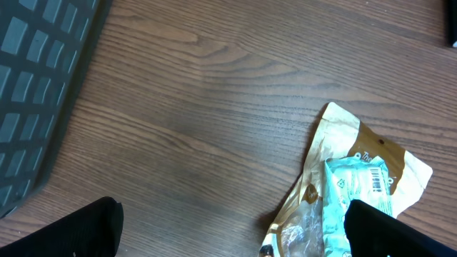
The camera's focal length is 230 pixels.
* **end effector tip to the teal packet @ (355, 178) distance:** 194 millimetres
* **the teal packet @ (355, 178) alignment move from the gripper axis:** right by 131 millimetres and down by 78 millimetres
